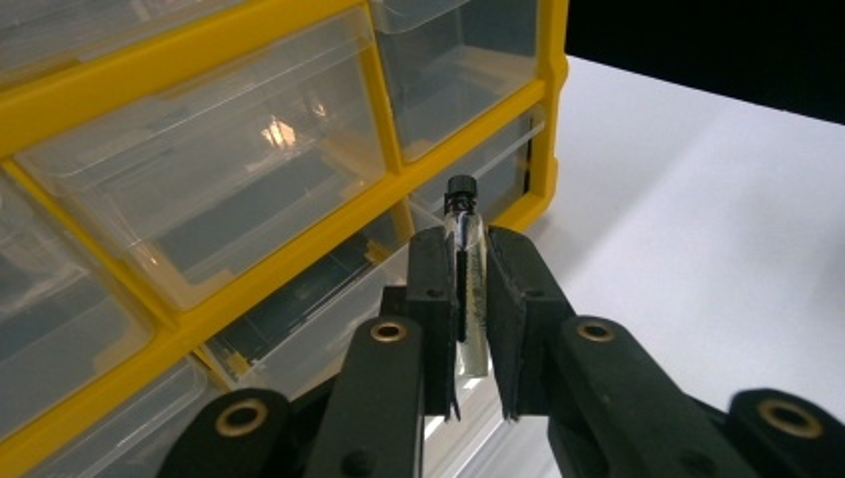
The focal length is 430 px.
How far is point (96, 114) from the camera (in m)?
0.118
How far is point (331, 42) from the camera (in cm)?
15.8
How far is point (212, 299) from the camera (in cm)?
18.0
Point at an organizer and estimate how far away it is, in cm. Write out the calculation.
Pixel: (198, 176)
Edge pixels: (96, 233), (372, 114)
Apparent size = sqrt((372 - 96)^2 + (233 - 114)^2) = 301 px
Real size ≈ 11.5 cm
Depth = focal length * real size / apparent size = 430 * 11.5 / 301 = 16.4 cm
